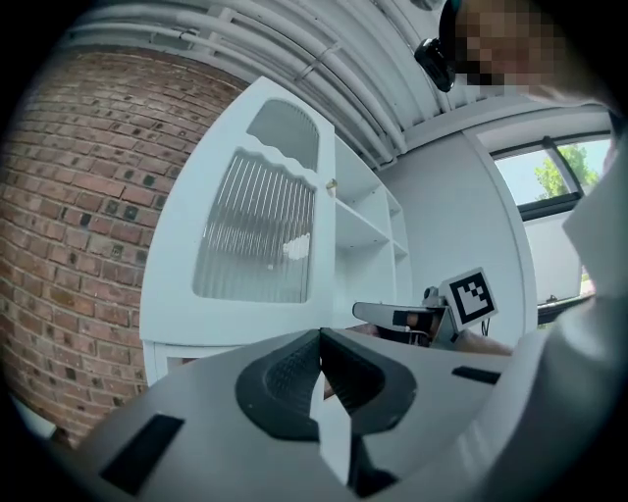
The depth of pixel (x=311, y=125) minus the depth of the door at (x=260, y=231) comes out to 134 mm.
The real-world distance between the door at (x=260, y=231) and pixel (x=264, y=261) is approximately 47 mm.
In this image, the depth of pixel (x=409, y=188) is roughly 1112 mm.
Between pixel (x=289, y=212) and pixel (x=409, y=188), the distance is 1306 mm.
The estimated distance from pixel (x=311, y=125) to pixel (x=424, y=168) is 1239 mm.
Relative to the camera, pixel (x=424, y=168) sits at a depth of 1030 mm.
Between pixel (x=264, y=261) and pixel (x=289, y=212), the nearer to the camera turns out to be pixel (x=264, y=261).
